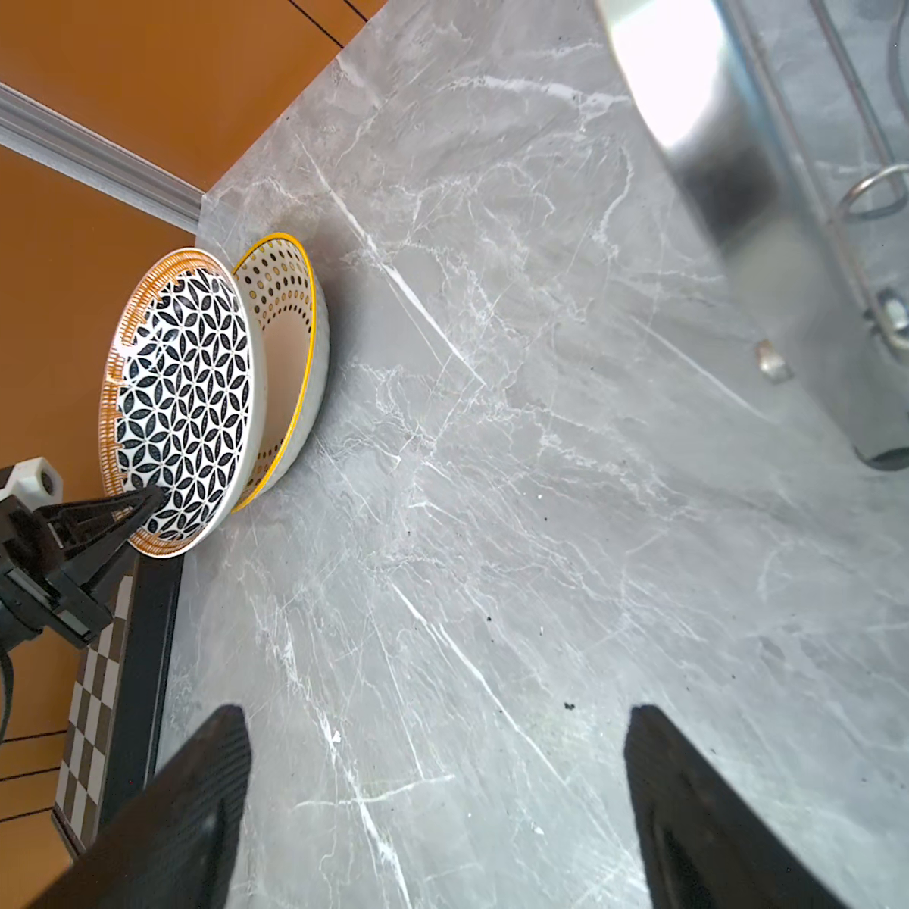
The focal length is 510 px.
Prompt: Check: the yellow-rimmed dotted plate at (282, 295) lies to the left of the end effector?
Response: Yes.

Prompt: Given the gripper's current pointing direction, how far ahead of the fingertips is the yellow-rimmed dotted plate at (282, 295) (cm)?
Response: 36.3

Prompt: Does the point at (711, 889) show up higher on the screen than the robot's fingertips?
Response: No.

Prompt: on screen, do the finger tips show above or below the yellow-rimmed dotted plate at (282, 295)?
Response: Below.

